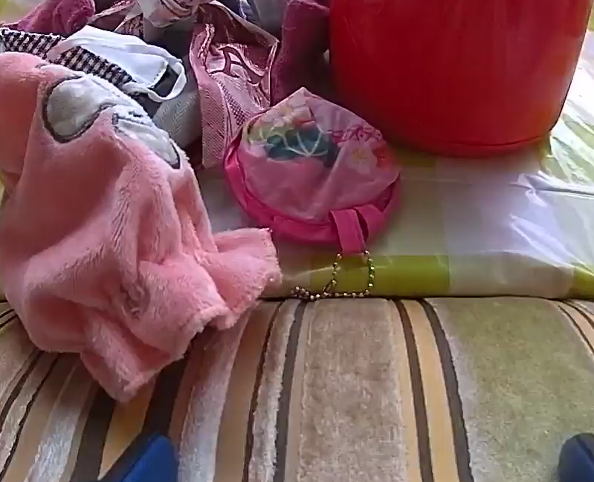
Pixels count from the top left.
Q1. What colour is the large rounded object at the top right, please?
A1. Red

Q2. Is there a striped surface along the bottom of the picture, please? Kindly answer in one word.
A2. Yes

Q3. Distance of pixel [179, 82] from the lens?
A3. 205 mm.

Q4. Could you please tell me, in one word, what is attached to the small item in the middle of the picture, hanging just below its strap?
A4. Chain

Q5. depth of pixel [459, 379]
A5. 119 mm.

Q6. Depth of pixel [527, 143] from the viewer?
A6. 212 mm.

